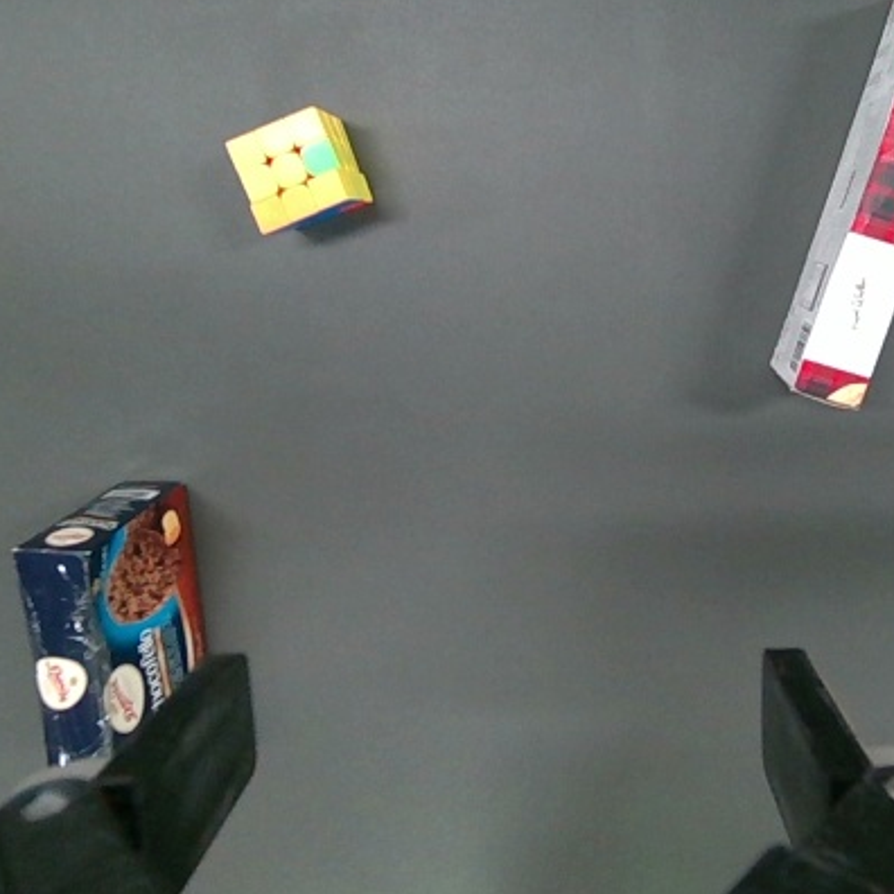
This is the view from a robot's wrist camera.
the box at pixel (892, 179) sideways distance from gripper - right 186 mm
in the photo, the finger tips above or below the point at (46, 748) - above
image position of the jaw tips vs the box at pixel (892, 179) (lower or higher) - lower
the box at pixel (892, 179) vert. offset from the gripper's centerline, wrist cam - up 103 mm
